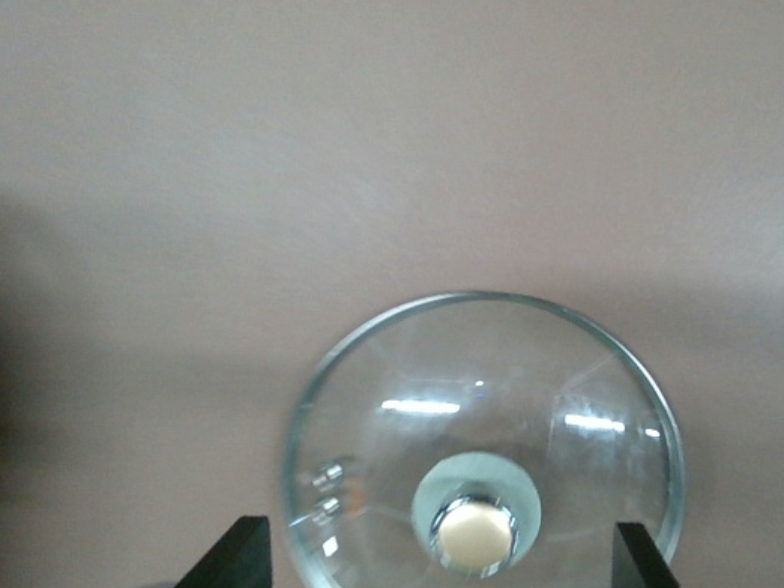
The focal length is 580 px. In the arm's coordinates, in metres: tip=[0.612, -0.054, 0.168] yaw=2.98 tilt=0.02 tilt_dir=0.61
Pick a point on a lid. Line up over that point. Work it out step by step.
Lid: pixel (490, 404)
Where the gripper would land: (467, 407)
Offset right in the image ≈ 0.014 m
Offset up in the image ≈ 0.001 m
Image right, in the arm's axes = (cos(yaw), sin(yaw)) = (cos(2.98), sin(2.98)) = (-0.987, 0.161)
Image up, in the arm's axes = (-sin(yaw), cos(yaw)) = (-0.161, -0.987)
Move = offset right · image right + offset up · image up = 0.014 · (-0.987, 0.161) + 0.001 · (-0.161, -0.987) = (-0.014, 0.001) m
New position = tip + move = (0.612, -0.054) + (-0.014, 0.001) = (0.598, -0.053) m
Length of the move = √((-0.014)² + 0.001²) = 0.014 m
Lined up before moving (within 0.02 m)? 0.014 < 0.02, so yes
